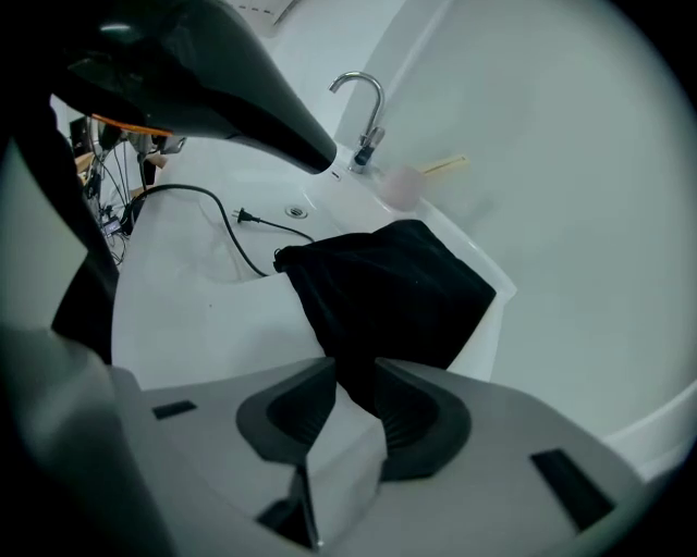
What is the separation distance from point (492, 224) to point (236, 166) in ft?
2.591

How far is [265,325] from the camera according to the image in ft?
0.377

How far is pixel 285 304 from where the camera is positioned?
133mm

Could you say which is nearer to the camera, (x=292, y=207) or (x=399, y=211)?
(x=399, y=211)

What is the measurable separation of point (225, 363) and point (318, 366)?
0.216 ft

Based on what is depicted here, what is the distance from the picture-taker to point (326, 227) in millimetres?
436

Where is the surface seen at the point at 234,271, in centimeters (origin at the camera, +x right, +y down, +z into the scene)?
(-19.6, -0.8, 24.2)

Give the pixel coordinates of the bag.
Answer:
(391, 293)

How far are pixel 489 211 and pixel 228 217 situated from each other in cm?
65.7

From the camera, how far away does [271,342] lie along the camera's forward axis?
0.360 feet

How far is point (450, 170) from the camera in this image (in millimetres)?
279

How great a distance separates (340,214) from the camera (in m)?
0.424

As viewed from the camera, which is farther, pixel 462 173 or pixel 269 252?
pixel 462 173

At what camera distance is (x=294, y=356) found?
0.110 meters

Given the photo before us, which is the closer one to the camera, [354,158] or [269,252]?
[269,252]

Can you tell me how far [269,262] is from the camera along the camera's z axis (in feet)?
0.963

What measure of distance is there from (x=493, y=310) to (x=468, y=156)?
1.358 feet

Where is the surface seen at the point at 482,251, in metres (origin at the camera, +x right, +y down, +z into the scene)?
(0.293, -0.054, 0.308)
